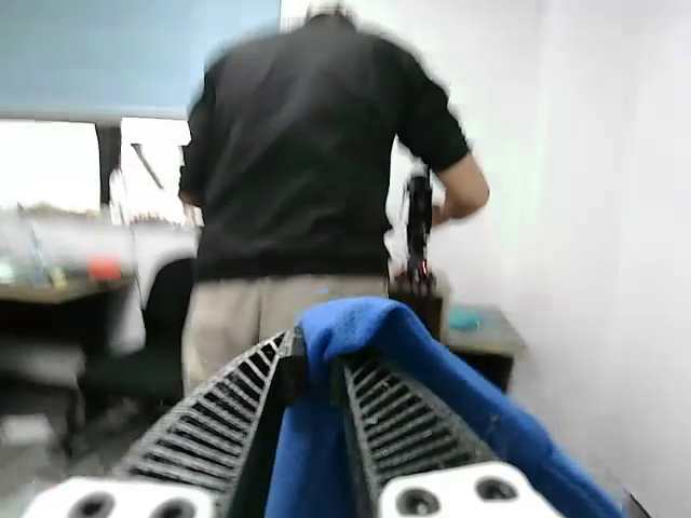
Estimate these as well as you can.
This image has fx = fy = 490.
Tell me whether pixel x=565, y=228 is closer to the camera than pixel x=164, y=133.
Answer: yes
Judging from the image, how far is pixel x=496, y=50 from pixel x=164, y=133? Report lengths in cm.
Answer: 131 centimeters
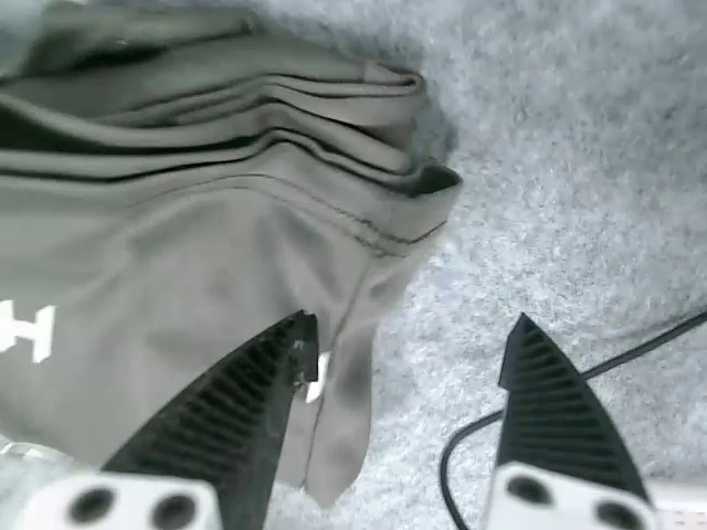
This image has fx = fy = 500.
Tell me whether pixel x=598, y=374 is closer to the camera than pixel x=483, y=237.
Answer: no
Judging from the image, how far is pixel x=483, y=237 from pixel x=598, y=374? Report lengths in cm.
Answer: 9 centimeters
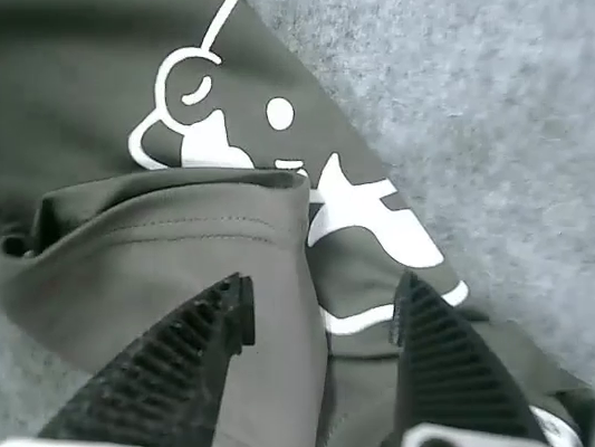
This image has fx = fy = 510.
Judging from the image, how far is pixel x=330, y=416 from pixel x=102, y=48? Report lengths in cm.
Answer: 16 centimeters
